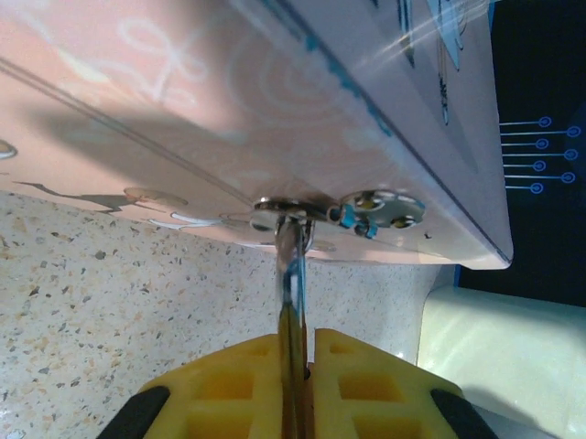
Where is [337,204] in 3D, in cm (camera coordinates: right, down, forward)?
(0.9, -0.3, 6.9)

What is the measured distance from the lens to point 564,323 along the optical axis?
1.197 feet

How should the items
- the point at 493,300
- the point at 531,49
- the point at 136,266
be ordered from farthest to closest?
the point at 531,49 → the point at 493,300 → the point at 136,266

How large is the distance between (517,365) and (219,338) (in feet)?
1.147

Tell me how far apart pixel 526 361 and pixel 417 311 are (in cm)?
11.7

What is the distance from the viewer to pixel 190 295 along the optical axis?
0.541 ft

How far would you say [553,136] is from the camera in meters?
0.565

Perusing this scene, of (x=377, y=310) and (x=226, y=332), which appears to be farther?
(x=377, y=310)

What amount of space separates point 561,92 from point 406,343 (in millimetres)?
486

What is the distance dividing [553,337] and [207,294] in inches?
14.55

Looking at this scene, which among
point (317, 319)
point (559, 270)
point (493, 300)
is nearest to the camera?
point (317, 319)

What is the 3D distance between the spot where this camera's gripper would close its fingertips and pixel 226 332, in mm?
101

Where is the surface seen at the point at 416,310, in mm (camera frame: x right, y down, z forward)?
(146, 108, 420)

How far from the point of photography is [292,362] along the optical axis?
0.203ft

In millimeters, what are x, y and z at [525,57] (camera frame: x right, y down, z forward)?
(399, -278, 605)

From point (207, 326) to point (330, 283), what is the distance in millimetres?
112

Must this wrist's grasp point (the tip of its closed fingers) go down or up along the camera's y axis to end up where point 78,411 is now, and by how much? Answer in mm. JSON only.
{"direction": "down", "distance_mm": 36}

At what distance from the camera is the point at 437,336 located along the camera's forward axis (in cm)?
42.9

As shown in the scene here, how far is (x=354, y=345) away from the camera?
7.9 cm

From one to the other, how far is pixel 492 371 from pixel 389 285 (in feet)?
0.545

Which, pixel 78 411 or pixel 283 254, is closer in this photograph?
pixel 283 254

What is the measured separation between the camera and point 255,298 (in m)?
0.200

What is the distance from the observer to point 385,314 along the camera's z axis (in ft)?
1.152

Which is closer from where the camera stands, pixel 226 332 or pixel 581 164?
pixel 226 332

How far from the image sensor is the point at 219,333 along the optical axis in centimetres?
18.1

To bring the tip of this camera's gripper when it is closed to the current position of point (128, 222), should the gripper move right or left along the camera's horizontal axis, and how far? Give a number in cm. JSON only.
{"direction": "left", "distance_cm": 6.5}

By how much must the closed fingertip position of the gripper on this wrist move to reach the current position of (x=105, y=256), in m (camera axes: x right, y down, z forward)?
(-0.071, -0.020, 0.039)
